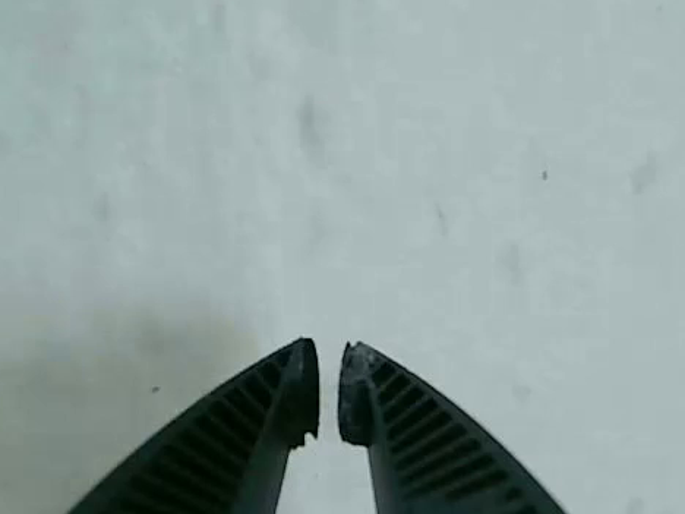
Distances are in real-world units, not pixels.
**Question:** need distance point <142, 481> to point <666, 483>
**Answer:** 6.1 in.

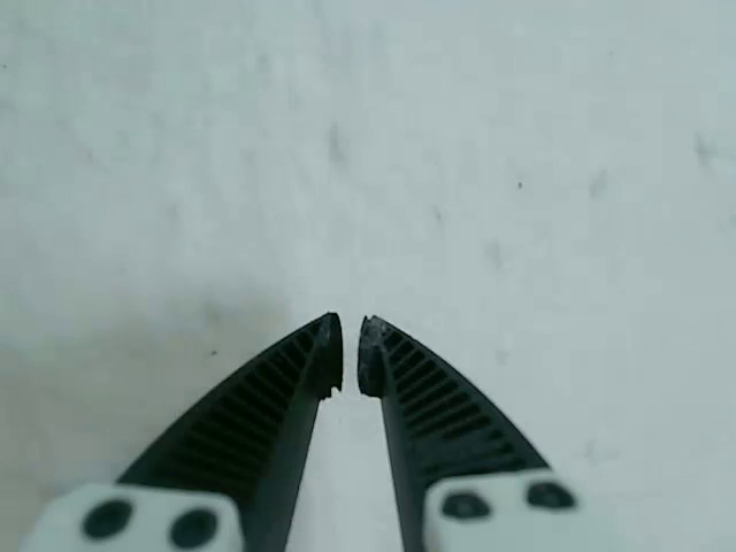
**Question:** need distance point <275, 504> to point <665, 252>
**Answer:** 7.2 in.

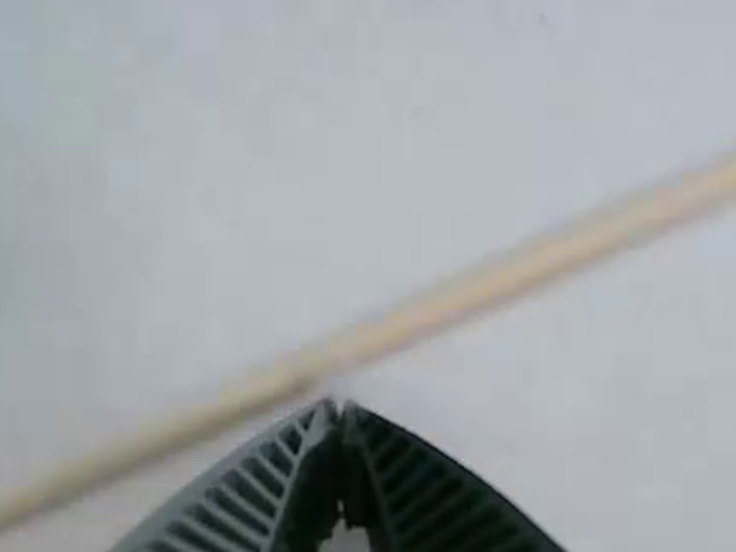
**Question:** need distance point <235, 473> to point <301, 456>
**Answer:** 0.4 in.

